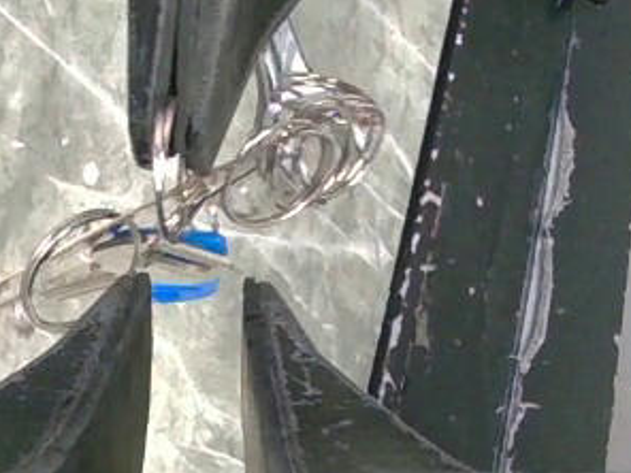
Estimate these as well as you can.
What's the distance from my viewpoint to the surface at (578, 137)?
approx. 45.5 cm
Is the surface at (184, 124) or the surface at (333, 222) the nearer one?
the surface at (184, 124)
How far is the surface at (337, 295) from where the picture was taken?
approx. 37.8 cm
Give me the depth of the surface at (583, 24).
approx. 47.3 cm
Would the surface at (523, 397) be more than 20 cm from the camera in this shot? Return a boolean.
true
